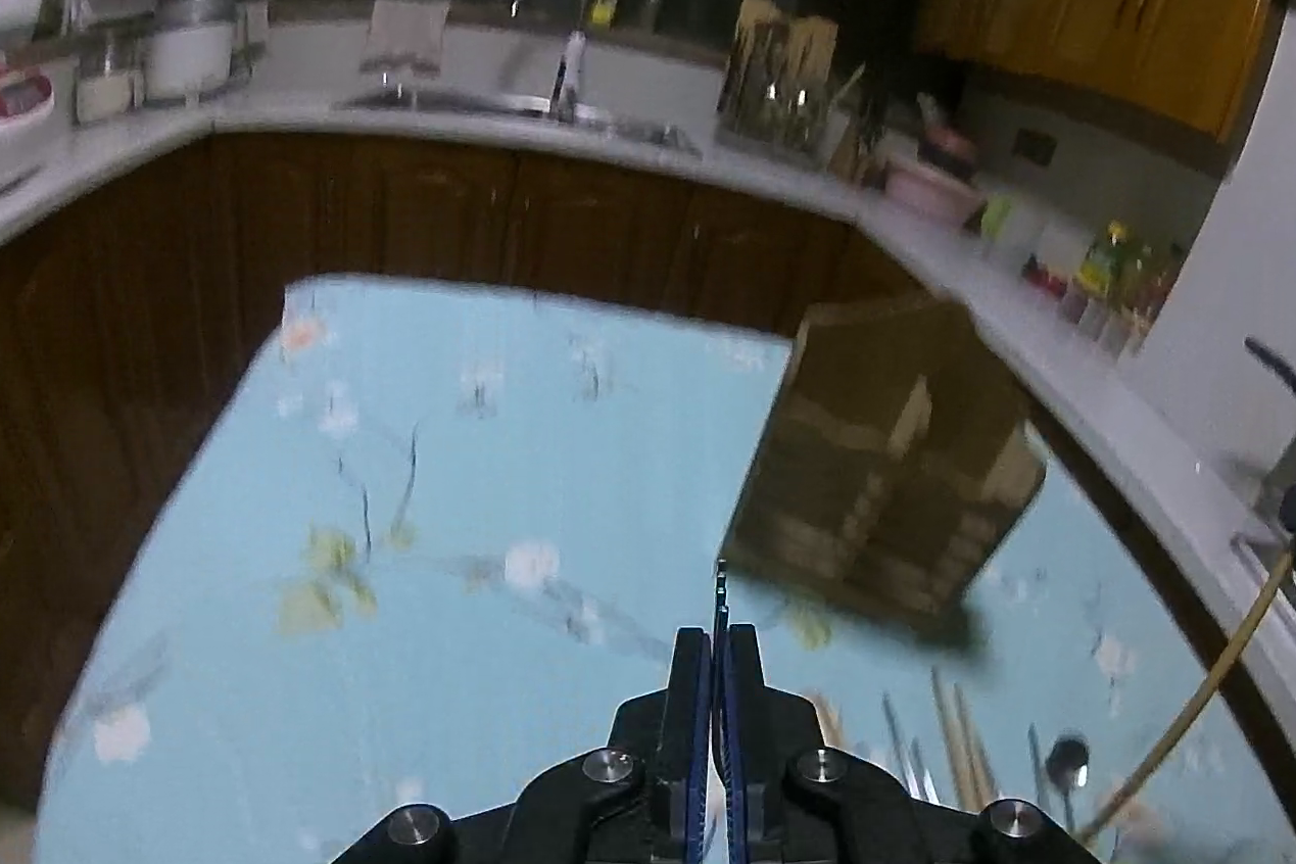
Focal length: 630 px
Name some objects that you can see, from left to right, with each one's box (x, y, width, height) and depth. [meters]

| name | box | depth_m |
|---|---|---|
| metal sink | [336, 85, 365, 72] | 1.383 |
| wooden knife block | [722, 295, 323, 335] | 0.305 |
| metal spoon | [1045, 732, 45, 102] | 0.304 |

